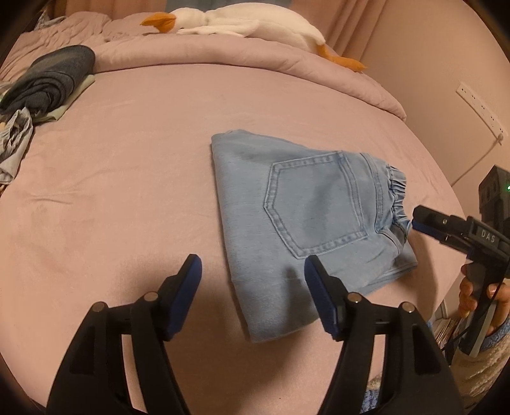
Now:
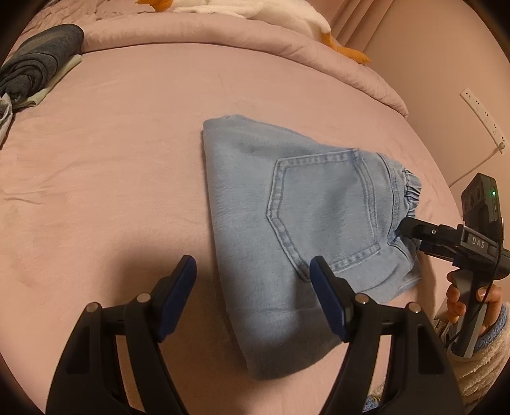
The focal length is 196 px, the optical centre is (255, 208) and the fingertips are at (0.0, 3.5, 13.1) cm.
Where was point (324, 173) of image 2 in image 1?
[312, 173]
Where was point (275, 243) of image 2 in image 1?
[271, 228]
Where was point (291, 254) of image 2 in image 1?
[284, 237]
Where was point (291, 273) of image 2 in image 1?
[285, 251]
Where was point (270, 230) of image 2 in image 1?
[266, 217]
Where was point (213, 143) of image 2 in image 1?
[220, 153]
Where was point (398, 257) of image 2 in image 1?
[385, 242]
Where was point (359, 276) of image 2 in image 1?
[346, 257]
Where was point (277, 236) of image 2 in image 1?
[272, 223]
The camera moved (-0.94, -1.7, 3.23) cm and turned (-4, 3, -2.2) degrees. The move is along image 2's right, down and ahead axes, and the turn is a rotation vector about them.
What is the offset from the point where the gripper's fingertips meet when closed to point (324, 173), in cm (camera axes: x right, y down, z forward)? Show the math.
Match in image 1: (312, 173)
Lens distortion: small
Without the rotation = (312, 173) rotated by (4, -3, 2.2) degrees = (303, 161)
Parallax in x = 303 - 324 = -21 px
Pixels from centre = 303 - 255 = 48 px
Depth = (focal length · move right - pixels from centre · move ahead) / parallax = (196 · (-0.94) - 48 · 3.23) / (-21) = (-184.24 - 155.04) / (-21) = -339.28 / (-21) = 16.2 cm
Right of the camera ≈ 5.9 cm
Down from the camera ≈ -3.0 cm
From the fingertips = (right, down, depth) - fingertips = (5.9, -3.0, 16.2) - (0.0, 3.5, 13.1) = (5.9, -6.5, 3.1) cm
If I closed now, would that point be between the fingertips? no
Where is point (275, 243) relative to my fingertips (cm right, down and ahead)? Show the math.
Match in image 1: (271, 228)
Lens distortion: small
Without the rotation = (271, 228) rotated by (4, -3, 2.2) degrees = (260, 215)
Parallax in y = 215 - 243 = -28 px
Pixels from centre = 215 - 208 = 7 px
Depth = (focal length · move down - pixels from centre · move ahead) / parallax = (196 · (-1.7) - 7 · 3.23) / (-28) = (-333.2 - 22.61) / (-28) = -355.81 / (-28) = 12.7 cm
Right of the camera = (x - centre x) · depth / focal length = (275 - 255) · 12.7 / 196 = 1.3 cm
Down from the camera = (y - centre y) · depth / focal length = (243 - 208) · 12.7 / 196 = 2.3 cm
From the fingertips = (right, down, depth) - fingertips = (1.3, 2.3, 12.7) - (0.0, 3.5, 13.1) = (1.3, -1.2, -0.4) cm
If I closed now, would that point be between the fingertips? maybe
